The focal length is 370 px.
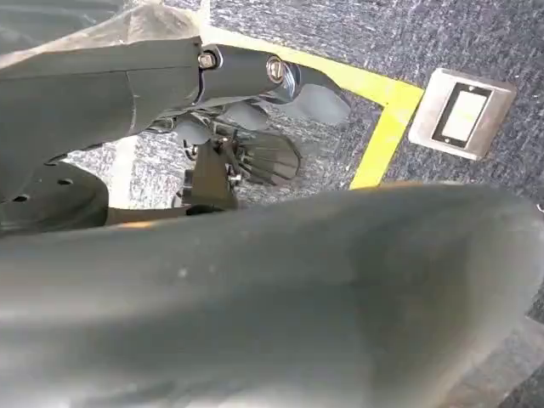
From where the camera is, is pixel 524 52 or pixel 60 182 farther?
pixel 524 52

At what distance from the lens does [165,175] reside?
78.7 centimetres

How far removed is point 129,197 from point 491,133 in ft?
2.369

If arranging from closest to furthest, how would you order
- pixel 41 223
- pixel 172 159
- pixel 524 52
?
pixel 41 223 < pixel 524 52 < pixel 172 159

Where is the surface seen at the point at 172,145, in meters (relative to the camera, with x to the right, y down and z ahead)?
(-0.213, -0.123, 0.759)

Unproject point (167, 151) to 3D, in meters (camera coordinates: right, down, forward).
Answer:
(-0.226, -0.112, 0.767)

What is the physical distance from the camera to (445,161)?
0.614 metres

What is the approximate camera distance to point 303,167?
680mm

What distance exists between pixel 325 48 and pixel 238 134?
211 millimetres

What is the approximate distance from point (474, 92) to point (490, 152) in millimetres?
99

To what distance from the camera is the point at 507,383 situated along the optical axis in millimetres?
725

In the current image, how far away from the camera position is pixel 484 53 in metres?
0.552

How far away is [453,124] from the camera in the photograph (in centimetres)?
59.2

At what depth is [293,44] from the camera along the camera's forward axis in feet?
2.008

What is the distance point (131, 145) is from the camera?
78.4 cm

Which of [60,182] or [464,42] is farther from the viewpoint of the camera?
[464,42]

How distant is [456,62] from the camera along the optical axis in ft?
1.848

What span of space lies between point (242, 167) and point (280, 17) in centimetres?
26.7

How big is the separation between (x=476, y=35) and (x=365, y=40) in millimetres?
153

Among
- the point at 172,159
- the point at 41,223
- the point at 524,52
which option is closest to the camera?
the point at 41,223

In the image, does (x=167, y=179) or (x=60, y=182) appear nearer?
(x=60, y=182)

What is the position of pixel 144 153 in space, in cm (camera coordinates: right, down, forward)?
(-28.0, -11.1, 78.1)

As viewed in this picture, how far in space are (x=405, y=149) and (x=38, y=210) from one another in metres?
0.561
